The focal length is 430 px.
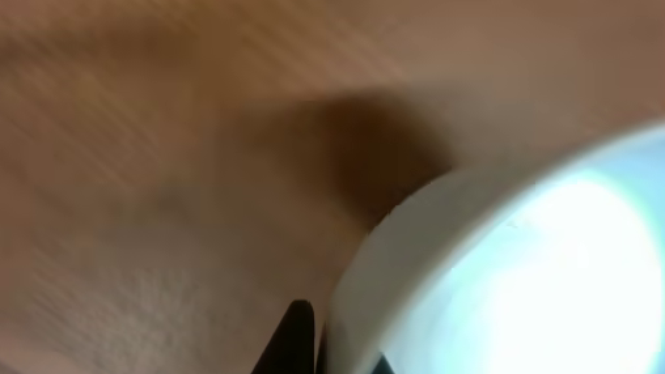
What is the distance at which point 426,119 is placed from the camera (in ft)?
0.498

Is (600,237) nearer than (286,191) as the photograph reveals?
Yes

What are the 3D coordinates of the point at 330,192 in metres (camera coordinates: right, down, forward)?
(-0.001, 0.002, 0.152)

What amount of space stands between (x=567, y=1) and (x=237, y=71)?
120 millimetres

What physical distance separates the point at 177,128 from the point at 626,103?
0.538ft

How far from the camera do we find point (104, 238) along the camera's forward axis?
0.148 meters

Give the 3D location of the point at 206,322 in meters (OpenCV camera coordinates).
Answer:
(-0.046, 0.049, 0.156)

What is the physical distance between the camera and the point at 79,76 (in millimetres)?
139

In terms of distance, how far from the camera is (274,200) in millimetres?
151

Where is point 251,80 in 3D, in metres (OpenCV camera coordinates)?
(-0.028, -0.037, 0.144)

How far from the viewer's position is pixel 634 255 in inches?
4.78

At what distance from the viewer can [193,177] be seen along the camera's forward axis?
0.147 m

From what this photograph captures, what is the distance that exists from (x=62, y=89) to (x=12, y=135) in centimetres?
2.3

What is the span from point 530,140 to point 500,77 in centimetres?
2.6

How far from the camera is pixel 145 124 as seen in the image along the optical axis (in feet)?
0.470

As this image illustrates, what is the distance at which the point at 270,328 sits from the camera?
0.519 feet

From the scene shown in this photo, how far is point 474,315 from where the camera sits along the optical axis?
0.121 meters

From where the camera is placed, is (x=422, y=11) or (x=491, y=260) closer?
(x=491, y=260)

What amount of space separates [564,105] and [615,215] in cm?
5.3

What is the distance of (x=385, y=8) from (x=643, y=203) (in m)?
0.098

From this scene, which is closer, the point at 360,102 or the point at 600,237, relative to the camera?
the point at 600,237
